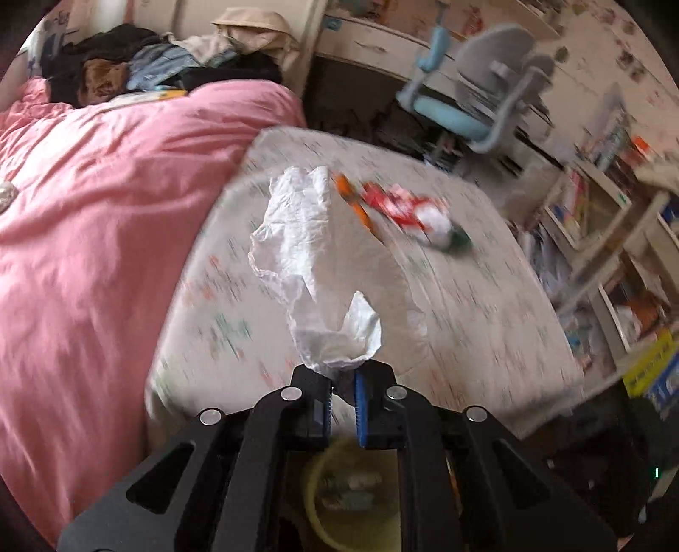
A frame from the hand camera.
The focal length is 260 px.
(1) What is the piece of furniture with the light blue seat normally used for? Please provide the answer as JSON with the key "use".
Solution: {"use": "sitting"}
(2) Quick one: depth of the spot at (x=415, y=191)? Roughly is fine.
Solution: Approximately 42 cm.
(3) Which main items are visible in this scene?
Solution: The scene shows a black gripper, a crumpled white tissue, a bed with pink bedding, a pile of clothes, a swivel chair, a surface with a patterned white cover, a red and white item, and cluttered shelves.
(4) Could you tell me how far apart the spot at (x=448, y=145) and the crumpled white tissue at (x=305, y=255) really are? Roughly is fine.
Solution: Around 163 cm, point to point.
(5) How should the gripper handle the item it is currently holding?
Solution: It should maintain a light but steady grip and move slowly, as the thin material may tear.
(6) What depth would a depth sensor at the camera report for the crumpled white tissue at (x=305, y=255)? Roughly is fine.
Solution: Close to 10 cm.
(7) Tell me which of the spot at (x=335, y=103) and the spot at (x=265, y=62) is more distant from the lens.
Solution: The spot at (x=335, y=103) sits farther back.
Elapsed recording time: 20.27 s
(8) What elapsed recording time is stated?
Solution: 20.27 s
